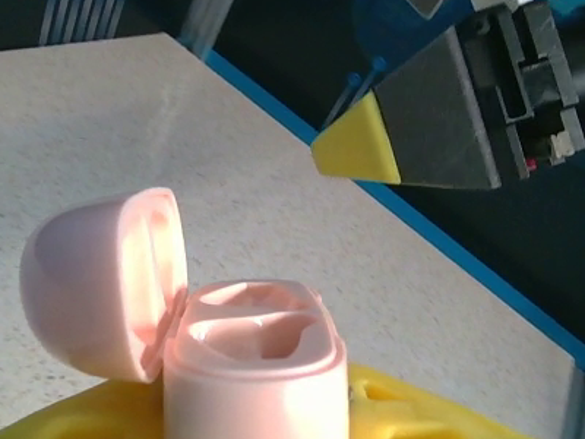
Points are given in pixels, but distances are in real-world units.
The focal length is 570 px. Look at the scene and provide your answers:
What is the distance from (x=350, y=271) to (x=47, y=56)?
0.433m

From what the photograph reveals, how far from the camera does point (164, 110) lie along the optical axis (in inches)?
26.79

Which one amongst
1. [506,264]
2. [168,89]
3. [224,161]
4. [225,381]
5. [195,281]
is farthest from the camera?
[506,264]

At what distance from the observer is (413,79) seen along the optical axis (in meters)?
0.205

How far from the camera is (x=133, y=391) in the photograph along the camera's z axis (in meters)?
0.080

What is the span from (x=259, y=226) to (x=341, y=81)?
30.6 centimetres

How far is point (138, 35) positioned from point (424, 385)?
593 mm

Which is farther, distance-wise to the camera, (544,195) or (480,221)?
(480,221)

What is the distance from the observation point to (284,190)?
67.6 centimetres

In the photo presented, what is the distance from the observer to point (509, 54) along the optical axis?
20.5cm

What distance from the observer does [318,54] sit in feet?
2.662

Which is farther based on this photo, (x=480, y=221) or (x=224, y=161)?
(x=480, y=221)

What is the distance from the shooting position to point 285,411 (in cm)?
6.2

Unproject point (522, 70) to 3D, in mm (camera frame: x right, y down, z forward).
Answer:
(84, -54, 211)

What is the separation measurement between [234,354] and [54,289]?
0.025 meters

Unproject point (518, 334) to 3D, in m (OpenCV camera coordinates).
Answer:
(0.260, 0.132, 0.683)

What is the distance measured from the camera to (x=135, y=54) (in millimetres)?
748

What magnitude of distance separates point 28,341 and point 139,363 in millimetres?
360

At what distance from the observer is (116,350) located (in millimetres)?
71

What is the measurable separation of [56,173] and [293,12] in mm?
448

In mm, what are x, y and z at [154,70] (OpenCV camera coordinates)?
(-185, -199, 742)

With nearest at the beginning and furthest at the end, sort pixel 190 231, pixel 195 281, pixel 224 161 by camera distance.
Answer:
pixel 195 281
pixel 190 231
pixel 224 161
